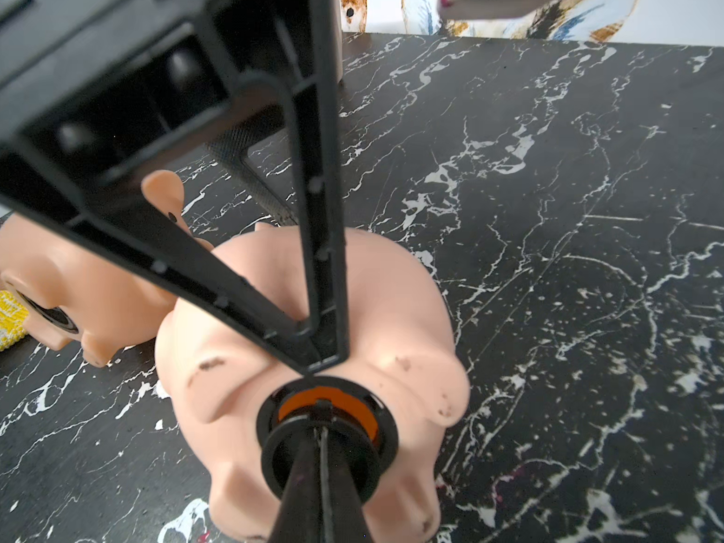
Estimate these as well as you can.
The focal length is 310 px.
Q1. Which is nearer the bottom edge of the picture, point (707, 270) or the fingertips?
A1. The fingertips

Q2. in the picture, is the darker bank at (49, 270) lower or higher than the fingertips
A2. Higher

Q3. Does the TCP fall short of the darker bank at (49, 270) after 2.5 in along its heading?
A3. Yep

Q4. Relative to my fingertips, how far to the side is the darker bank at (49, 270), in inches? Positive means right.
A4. -5.8

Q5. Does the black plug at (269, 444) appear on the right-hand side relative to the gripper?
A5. Nope

